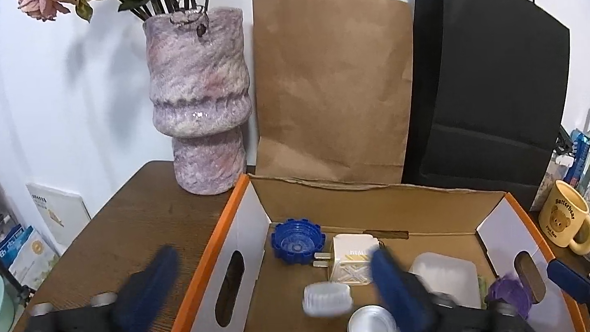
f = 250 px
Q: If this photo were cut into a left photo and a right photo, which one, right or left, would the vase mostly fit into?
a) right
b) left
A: b)
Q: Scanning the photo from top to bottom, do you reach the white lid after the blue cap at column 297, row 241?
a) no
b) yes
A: b)
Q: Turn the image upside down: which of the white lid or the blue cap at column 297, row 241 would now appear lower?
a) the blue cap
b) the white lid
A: a)
